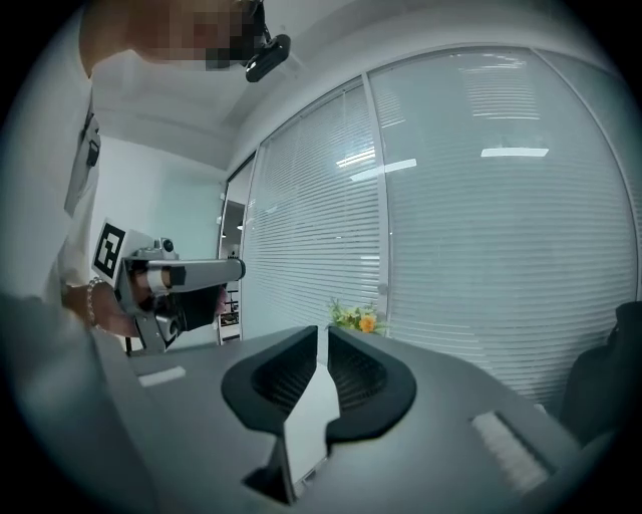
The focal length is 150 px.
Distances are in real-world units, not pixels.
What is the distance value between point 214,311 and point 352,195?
0.608 meters

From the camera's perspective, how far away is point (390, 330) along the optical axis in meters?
0.457

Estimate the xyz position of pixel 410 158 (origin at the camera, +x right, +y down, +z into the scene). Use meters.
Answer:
(0.324, -0.349, 0.456)

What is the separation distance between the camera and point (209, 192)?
5.579ft

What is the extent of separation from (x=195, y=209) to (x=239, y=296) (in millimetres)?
1385

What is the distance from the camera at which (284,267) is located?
82.2 cm

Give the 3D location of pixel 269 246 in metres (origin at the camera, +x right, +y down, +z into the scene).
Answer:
(-0.341, -0.043, 0.938)

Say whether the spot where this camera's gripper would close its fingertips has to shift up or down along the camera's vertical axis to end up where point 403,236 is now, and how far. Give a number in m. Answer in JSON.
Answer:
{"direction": "up", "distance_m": 0.109}

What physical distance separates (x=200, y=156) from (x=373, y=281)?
8.673 ft

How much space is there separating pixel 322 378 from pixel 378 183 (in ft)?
2.573

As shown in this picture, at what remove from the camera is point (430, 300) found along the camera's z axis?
15.48 inches

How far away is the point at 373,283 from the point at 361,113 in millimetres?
832

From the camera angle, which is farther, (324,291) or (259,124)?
(259,124)

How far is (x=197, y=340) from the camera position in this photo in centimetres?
143.7

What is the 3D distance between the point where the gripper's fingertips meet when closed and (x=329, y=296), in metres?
0.532

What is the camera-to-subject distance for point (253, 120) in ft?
5.153

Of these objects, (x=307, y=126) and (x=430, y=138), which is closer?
(x=430, y=138)

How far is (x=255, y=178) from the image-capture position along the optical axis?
121.6 centimetres

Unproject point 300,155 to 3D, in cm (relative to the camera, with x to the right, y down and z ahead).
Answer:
(-14.1, -62.7, 86.4)

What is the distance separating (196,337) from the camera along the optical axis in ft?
4.715

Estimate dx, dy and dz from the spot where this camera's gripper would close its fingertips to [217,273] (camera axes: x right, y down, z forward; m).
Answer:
(-0.098, -0.033, 0.027)

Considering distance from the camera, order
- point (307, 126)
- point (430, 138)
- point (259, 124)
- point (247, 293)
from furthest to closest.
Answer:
1. point (259, 124)
2. point (247, 293)
3. point (307, 126)
4. point (430, 138)

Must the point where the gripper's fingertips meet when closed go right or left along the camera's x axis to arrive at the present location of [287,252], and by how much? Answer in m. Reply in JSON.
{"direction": "left", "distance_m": 0.186}

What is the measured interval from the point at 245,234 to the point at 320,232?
0.812m

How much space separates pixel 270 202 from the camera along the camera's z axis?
0.997 meters

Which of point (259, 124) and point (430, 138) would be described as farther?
point (259, 124)

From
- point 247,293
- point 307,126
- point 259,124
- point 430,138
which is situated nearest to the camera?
point 430,138
